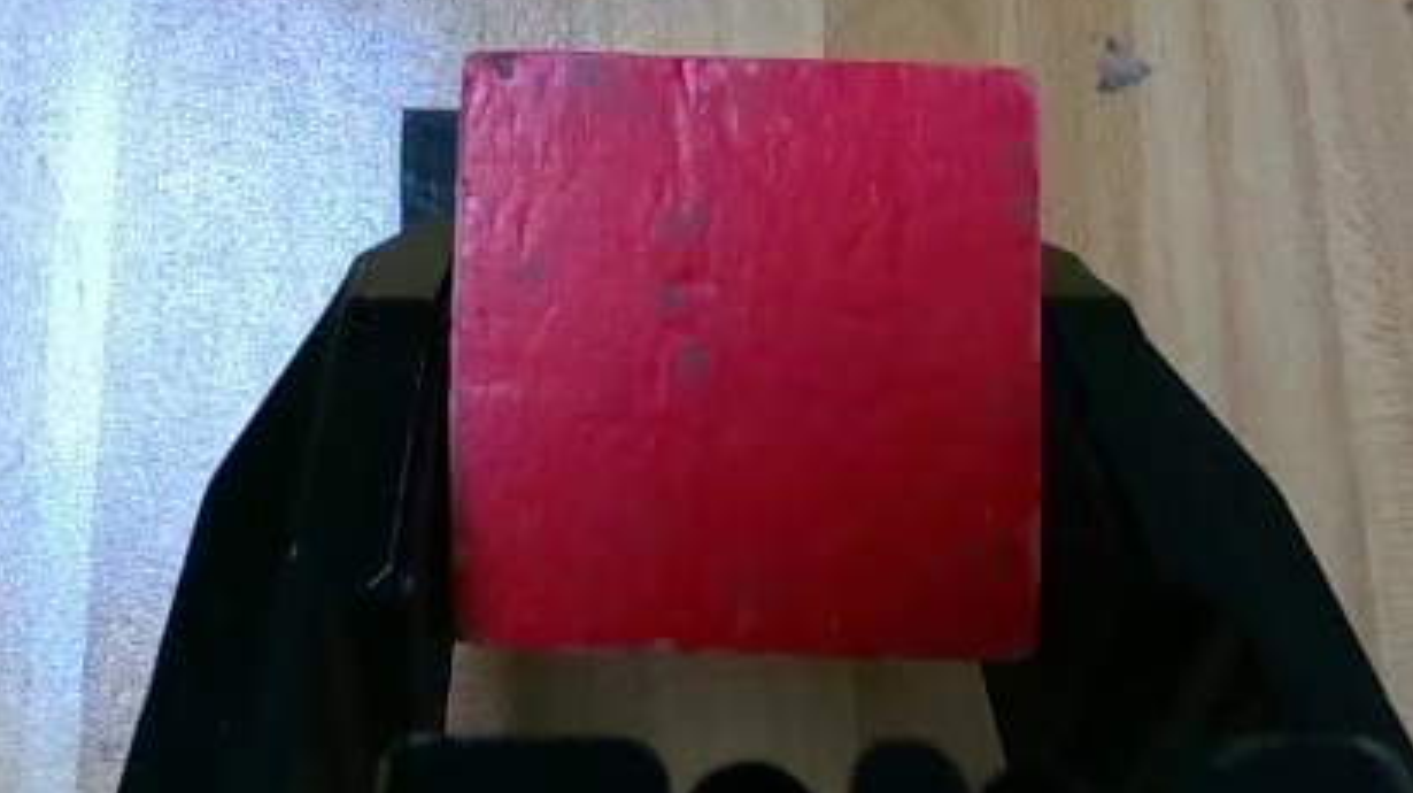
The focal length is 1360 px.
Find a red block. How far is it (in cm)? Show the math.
Location: (749, 412)
Opposite edges: (452, 348), (1038, 363)
Size in pixels = √((1038 - 452)² + (363 - 348)²) = 586 px
Physical size ≈ 4.2 cm
Depth = focal length · physical size / size in pixels = 1360 · 4.2 / 586 = 9.7 cm
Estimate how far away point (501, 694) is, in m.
0.142
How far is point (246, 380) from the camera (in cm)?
15.0
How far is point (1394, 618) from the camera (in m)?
0.148
